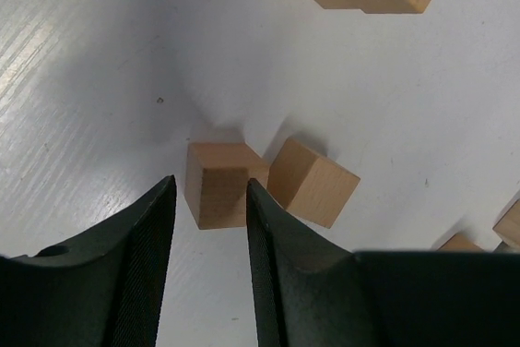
In the left-right direction, how far is the plain block at pixel 506,228 from the fingers? Round it. -> Right 21 centimeters.
how far is the plain block at pixel 506,228 in front of gripper along the direction its pointing
Round it. -> 4 centimeters.
i need the depth for the plain light-tan wooden cube at pixel 219,170
Round it. -> 15 centimeters.
